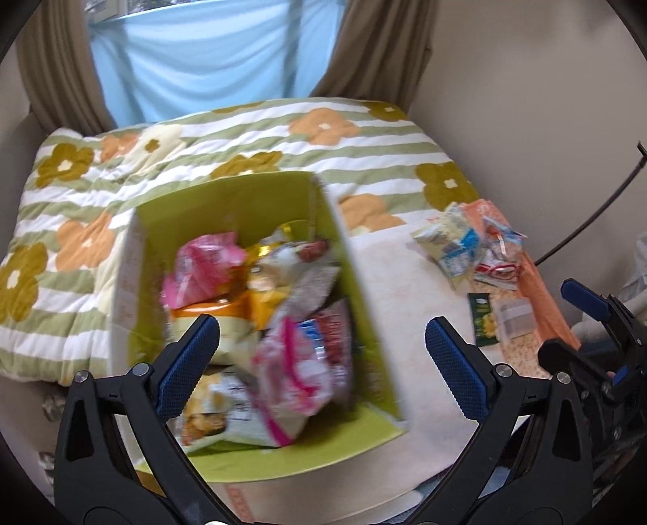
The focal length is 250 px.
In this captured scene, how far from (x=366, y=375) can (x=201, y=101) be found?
1352 mm

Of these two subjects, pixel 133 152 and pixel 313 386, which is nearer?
pixel 313 386

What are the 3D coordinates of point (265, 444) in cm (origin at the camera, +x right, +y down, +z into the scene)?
(-5.9, 20.3, 19.2)

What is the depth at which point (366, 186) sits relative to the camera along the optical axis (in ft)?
2.580

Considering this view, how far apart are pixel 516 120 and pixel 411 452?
1109mm

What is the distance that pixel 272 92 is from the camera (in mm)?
1135

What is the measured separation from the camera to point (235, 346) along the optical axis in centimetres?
23.8

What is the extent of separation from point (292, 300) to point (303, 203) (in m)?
0.151

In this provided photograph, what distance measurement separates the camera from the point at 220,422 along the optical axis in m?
0.191

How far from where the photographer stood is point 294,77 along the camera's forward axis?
3.614 feet

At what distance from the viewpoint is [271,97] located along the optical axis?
1.158 metres

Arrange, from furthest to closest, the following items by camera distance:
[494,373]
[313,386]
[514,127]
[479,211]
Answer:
[514,127], [479,211], [313,386], [494,373]

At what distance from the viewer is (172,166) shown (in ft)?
2.523

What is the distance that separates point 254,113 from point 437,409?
1.185m

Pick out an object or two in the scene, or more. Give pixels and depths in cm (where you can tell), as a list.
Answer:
- flowered green-striped quilt (251, 137): 89.2 cm
- orange cloth (546, 299)
- lime-green box (347, 259): 25.3 cm
- small clear box (516, 319)
- dark green packet (483, 323): 36.2 cm

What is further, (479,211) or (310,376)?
(479,211)

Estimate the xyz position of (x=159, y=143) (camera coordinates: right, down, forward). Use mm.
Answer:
(-669, -426, 793)

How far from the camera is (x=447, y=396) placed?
298 millimetres
